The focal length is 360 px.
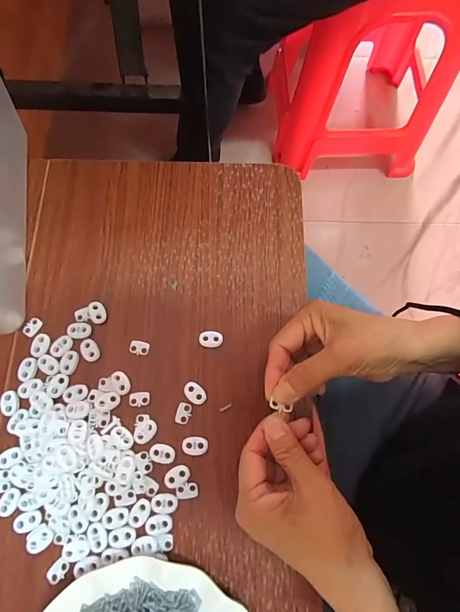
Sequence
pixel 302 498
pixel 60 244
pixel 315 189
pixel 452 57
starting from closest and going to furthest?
pixel 302 498 < pixel 60 244 < pixel 452 57 < pixel 315 189

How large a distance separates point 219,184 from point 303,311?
0.20m

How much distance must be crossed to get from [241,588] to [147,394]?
0.583 feet

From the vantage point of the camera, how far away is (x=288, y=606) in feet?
0.97

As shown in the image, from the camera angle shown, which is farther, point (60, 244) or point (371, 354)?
point (60, 244)

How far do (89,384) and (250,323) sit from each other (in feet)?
0.54

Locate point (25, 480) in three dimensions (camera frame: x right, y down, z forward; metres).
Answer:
(-0.178, 0.152, 0.316)

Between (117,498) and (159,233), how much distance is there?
0.26m

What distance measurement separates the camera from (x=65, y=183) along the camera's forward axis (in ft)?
1.33

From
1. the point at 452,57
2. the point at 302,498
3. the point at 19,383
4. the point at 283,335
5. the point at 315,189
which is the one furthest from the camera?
the point at 315,189

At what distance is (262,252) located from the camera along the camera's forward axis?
1.277 feet

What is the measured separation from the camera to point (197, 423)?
1.097 ft

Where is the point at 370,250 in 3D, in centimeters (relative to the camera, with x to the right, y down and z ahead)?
(37.1, -14.6, 96.1)

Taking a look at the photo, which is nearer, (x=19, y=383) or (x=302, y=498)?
(x=302, y=498)

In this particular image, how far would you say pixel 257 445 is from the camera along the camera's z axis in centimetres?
27.4

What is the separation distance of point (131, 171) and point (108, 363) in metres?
0.22

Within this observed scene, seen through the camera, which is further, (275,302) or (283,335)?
(275,302)

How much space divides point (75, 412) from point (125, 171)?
26.3 cm

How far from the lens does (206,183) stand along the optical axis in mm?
412

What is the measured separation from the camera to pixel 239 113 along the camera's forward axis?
1.07 m

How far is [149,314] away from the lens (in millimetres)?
365

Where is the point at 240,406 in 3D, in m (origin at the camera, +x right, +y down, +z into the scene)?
(0.010, 0.094, 0.340)

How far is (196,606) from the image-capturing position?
11.04 inches
